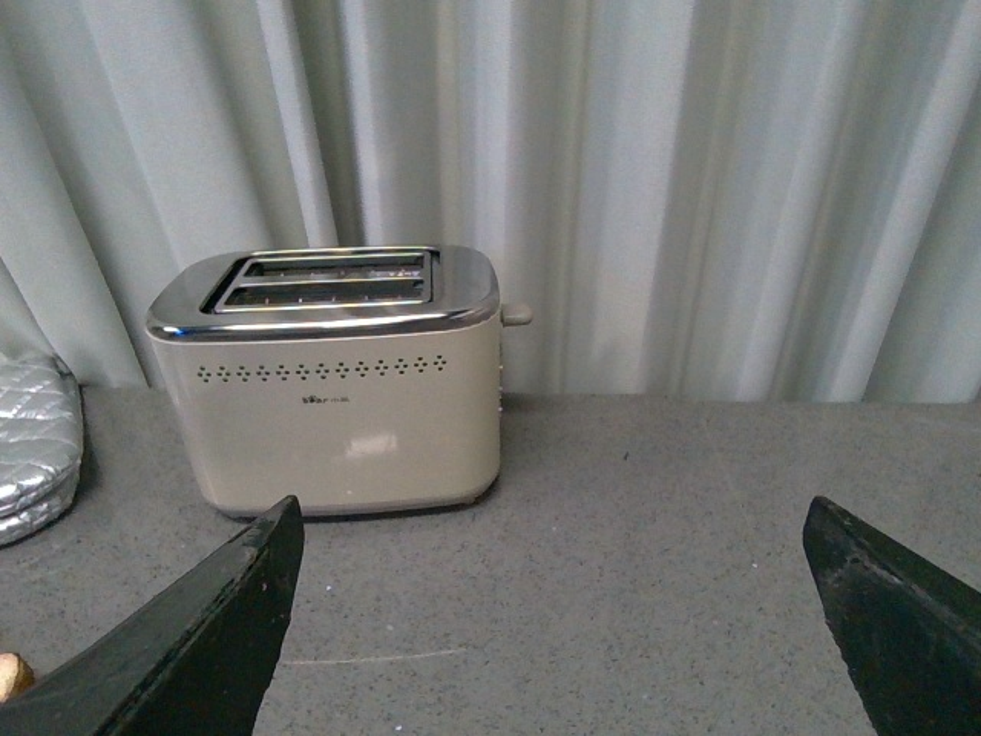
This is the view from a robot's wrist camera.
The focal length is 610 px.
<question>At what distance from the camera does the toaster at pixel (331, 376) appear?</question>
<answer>42.2 cm, roughly.</answer>
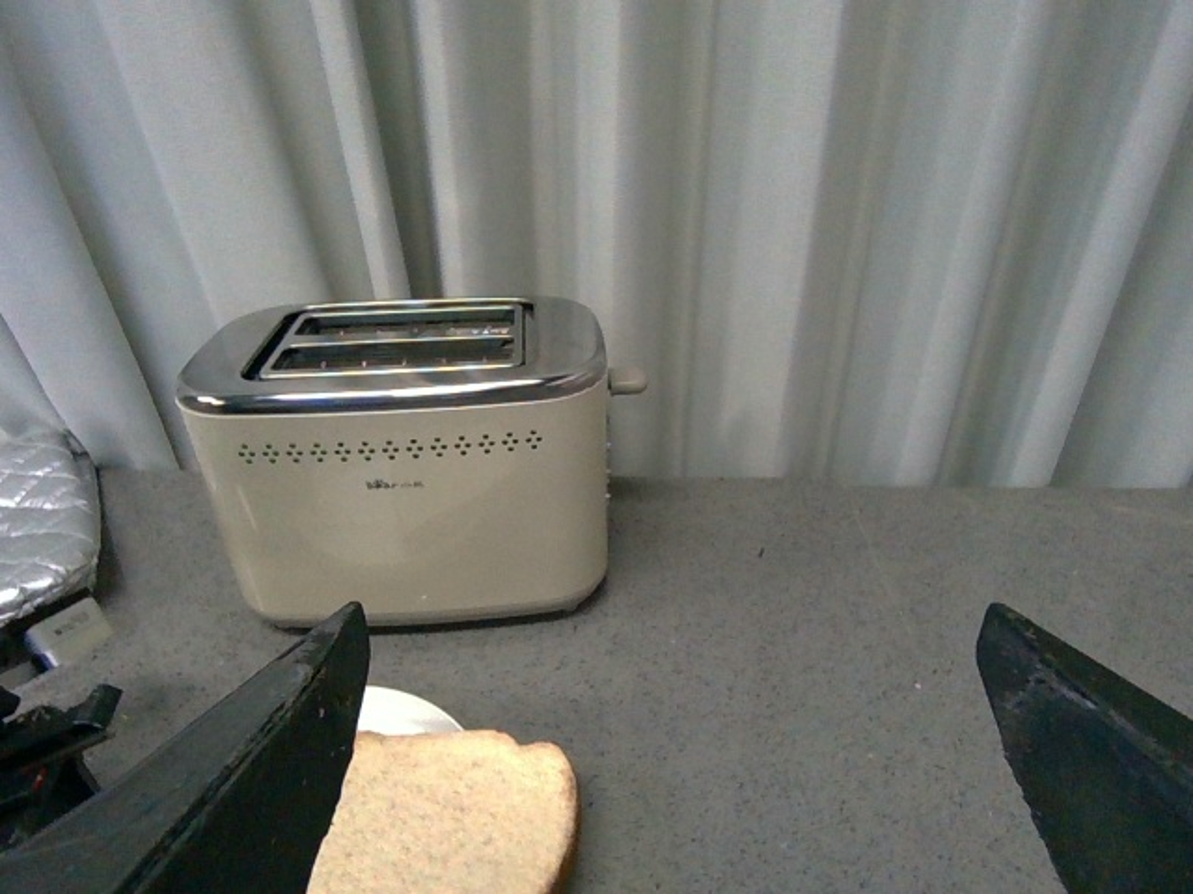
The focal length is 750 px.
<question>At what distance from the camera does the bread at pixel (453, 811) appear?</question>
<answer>35.6 cm, roughly.</answer>
